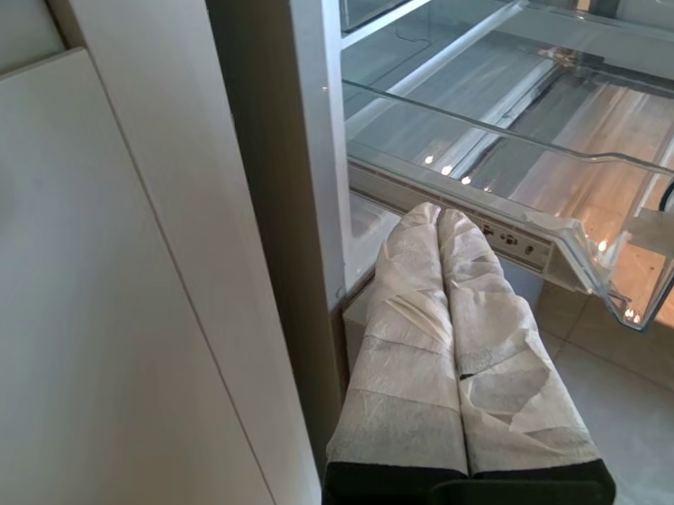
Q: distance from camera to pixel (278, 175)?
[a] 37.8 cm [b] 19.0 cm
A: [a] 37.8 cm
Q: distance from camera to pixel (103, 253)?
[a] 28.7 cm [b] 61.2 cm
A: [a] 28.7 cm
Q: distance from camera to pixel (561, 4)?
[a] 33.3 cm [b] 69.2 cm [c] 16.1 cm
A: [b] 69.2 cm
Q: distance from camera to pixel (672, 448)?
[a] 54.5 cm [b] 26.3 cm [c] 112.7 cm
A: [c] 112.7 cm
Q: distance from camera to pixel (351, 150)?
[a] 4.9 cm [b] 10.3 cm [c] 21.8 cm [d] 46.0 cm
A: [d] 46.0 cm
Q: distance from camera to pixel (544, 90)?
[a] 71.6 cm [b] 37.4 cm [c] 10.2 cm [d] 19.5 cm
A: [a] 71.6 cm
